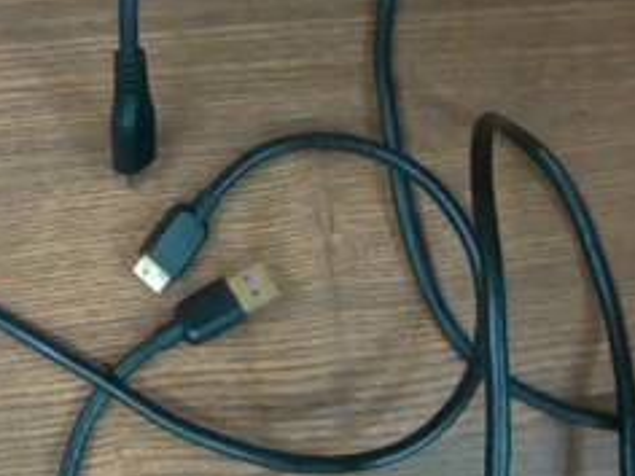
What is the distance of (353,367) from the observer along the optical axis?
0.289 meters

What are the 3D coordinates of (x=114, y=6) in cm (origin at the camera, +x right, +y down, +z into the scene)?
(-6.8, -7.7, 28.8)

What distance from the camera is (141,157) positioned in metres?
0.270

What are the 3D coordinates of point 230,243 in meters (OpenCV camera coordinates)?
(-0.029, 0.002, 0.285)

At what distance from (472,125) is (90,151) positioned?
13.0 centimetres

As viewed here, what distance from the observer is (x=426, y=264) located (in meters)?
0.300

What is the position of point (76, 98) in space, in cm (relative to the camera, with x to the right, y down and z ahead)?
(-7.9, -4.6, 27.9)

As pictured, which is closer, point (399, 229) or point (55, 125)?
point (55, 125)

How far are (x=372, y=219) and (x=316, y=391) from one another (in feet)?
0.198

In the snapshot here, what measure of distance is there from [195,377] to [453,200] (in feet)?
0.340

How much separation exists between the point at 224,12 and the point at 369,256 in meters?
0.096

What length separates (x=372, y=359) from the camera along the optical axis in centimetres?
29.2

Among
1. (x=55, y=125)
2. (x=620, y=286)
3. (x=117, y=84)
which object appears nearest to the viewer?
(x=117, y=84)

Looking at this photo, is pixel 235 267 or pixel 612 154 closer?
pixel 235 267

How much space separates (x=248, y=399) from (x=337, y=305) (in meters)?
0.043

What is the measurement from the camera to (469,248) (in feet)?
1.003

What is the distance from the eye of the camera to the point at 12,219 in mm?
266

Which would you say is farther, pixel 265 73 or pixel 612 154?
pixel 612 154

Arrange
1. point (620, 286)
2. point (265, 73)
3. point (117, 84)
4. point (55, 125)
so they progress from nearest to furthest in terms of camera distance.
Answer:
point (117, 84), point (55, 125), point (265, 73), point (620, 286)

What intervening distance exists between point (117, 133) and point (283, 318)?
8.0cm

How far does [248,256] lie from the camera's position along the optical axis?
28.6cm

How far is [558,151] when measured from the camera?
324 mm

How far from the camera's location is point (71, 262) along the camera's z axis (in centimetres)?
26.9
